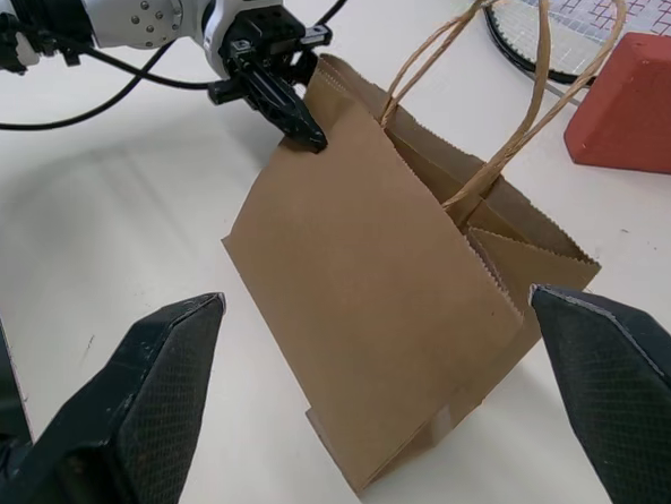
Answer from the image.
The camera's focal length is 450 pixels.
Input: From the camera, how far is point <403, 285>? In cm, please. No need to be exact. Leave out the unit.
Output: 22
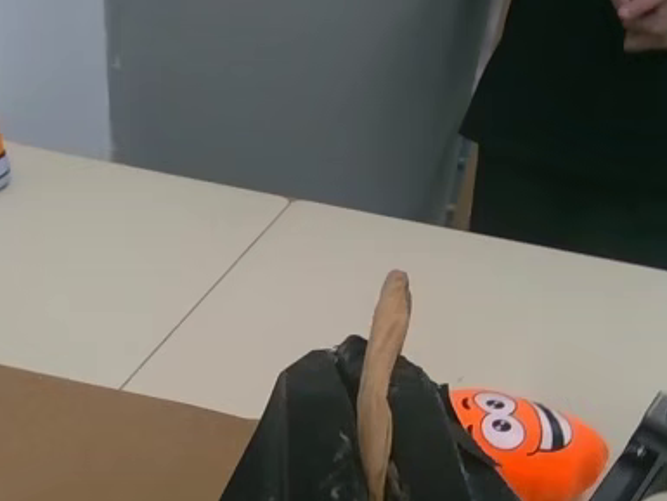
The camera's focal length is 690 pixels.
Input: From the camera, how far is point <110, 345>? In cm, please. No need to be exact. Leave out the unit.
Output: 42
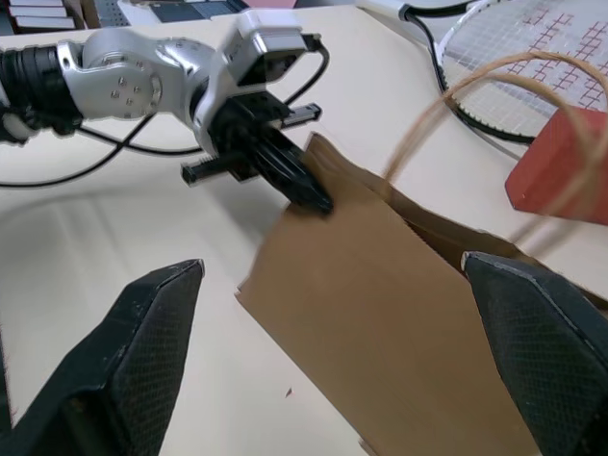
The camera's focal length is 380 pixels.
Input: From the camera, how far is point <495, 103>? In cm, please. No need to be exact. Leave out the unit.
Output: 62
